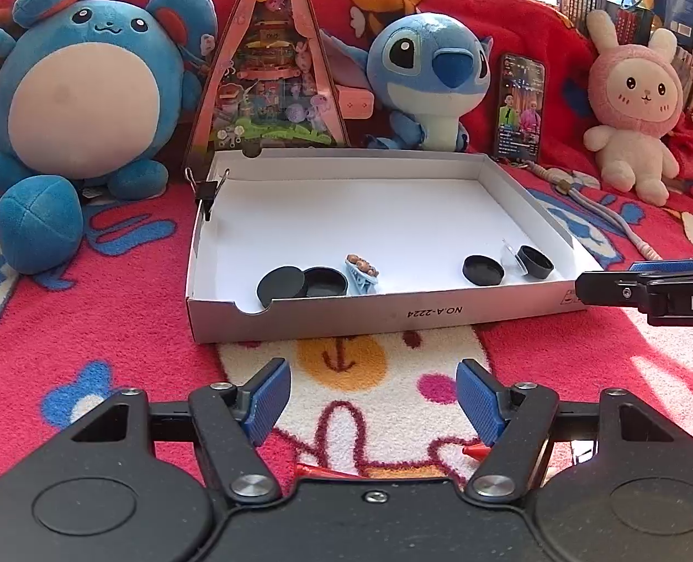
How far away from the viewer does the white box near (379, 314) sit?
A) 9.6 in
B) 30.4 in
C) 17.1 in
Answer: A
closer one? the surface at (20, 261) / the surface at (162, 142)
A) the surface at (162, 142)
B) the surface at (20, 261)
Answer: B
The surface at (607, 45) closer than 40 in to the lens?
A) No
B) Yes
Answer: B
For this image, determine the depth of the surface at (667, 177).
A) 79.2 in
B) 20.0 in
C) 39.8 in
Answer: B
which of the surface at (79, 306) and the surface at (359, 454) does the camera see from farther away
A) the surface at (359, 454)
B) the surface at (79, 306)
Answer: B
